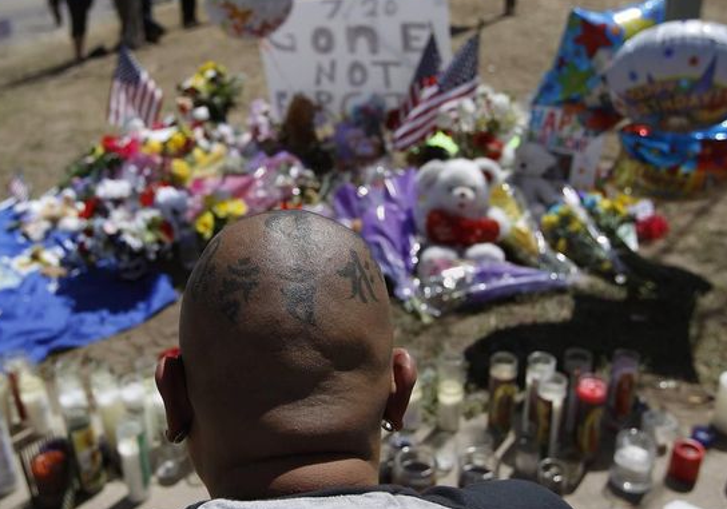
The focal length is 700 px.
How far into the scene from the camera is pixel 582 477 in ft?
9.85

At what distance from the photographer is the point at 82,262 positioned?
4.97 metres

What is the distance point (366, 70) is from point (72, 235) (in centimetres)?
277

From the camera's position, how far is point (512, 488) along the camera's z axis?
1.17 metres

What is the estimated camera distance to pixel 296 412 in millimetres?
1022

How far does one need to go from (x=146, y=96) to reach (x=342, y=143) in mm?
1738

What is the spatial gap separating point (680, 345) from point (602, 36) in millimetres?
1814

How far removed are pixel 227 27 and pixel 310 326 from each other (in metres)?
5.09

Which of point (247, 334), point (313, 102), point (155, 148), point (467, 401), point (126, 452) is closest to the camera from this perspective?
point (247, 334)

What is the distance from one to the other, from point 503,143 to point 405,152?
72cm

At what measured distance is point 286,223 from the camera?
1.18 m

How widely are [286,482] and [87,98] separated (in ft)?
30.8

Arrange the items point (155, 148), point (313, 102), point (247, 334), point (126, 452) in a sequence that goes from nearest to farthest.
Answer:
point (247, 334) < point (126, 452) < point (155, 148) < point (313, 102)

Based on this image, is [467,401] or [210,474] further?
[467,401]

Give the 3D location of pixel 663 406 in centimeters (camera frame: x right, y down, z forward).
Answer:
(145, 74, 344)

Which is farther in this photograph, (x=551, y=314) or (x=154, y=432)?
(x=551, y=314)

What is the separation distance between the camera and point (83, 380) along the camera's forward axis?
12.7 ft

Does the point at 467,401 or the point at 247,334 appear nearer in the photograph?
the point at 247,334

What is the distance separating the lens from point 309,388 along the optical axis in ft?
3.38

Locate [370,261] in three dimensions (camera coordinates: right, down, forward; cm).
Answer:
(1, 1, 123)

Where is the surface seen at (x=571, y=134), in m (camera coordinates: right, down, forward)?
(1.38, -0.80, 4.71)

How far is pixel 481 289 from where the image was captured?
432cm

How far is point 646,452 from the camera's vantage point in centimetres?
289
